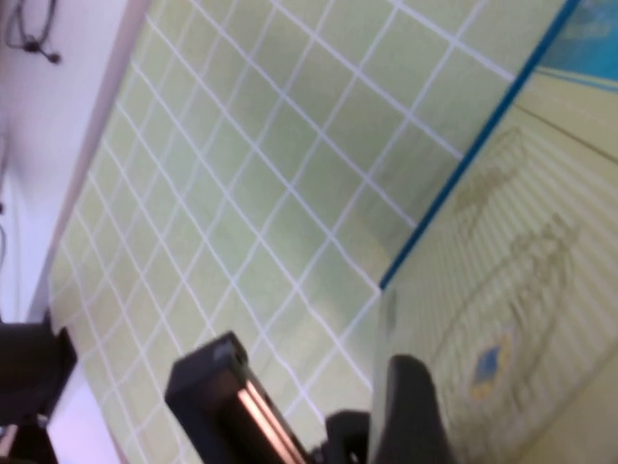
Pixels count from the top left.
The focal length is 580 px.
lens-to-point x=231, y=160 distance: 39.7 cm
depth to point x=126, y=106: 51.9 cm
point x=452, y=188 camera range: 27.0 cm
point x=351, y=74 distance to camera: 32.2 cm
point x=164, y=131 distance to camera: 46.5 cm
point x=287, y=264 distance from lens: 34.7 cm
